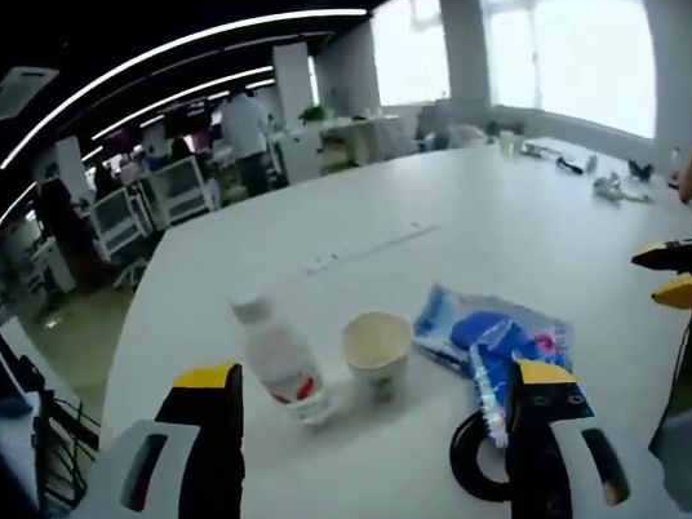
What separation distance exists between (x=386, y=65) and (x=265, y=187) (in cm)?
273.7

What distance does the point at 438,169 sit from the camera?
932 mm

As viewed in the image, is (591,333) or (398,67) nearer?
(591,333)

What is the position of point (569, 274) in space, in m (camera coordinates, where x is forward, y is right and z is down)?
(0.361, 0.389, 0.030)

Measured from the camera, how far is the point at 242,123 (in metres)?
2.21

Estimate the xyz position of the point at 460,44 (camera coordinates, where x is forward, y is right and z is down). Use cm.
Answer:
(205.4, 117.0, -228.2)

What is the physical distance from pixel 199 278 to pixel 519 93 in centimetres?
278.3

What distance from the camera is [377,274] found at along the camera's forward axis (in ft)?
1.54

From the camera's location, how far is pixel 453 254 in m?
0.48

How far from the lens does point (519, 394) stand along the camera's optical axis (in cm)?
6.9

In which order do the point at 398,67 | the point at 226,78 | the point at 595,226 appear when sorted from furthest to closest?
1. the point at 226,78
2. the point at 398,67
3. the point at 595,226

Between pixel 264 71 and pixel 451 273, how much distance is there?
6.18 meters

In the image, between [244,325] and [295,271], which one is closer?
[244,325]

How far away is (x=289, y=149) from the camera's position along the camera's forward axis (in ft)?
9.20

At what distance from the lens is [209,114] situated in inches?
102.12

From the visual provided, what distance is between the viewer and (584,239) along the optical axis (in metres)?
0.43

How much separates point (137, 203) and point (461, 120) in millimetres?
3672

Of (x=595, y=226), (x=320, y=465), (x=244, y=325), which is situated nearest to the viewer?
(x=244, y=325)

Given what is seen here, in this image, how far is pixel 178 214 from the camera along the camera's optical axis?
83.53 inches

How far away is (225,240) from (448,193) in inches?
25.13

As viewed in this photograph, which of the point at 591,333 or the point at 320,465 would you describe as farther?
the point at 591,333

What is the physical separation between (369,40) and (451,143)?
311.2 centimetres

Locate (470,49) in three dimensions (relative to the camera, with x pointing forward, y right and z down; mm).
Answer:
(1987, 1242, -2159)
